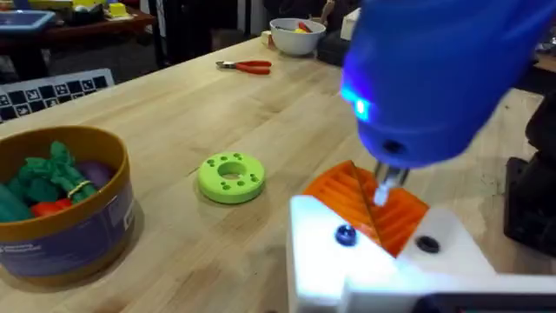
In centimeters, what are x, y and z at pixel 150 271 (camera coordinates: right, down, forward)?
(-12.3, 11.0, 31.2)

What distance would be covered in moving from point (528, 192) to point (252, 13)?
2428 mm

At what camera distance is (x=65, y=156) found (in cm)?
29.8

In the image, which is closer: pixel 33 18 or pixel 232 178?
pixel 232 178

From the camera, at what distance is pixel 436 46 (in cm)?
6.7

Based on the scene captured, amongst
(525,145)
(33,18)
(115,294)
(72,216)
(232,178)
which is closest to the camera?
(72,216)

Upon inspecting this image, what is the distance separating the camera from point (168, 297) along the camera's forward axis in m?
0.29

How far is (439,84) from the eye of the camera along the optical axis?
2.83 inches

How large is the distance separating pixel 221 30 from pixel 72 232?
2340 mm

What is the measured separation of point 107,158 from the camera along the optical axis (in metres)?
0.34

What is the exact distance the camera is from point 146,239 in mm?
342

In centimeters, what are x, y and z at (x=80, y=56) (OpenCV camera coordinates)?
(-194.9, -103.4, 315.8)

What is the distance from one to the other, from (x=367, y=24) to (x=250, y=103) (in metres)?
0.55

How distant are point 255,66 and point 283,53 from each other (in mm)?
149

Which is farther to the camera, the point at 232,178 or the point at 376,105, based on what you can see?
the point at 232,178

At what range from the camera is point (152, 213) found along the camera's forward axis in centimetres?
37.2

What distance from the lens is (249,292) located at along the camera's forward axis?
30.3 cm

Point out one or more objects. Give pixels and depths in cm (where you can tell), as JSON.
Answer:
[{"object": "bucket", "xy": [61, 209]}, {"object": "screwdriver", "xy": [443, 78], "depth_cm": 7.1}, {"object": "holder", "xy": [382, 260]}, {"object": "green disc", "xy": [231, 176], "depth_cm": 42.8}]
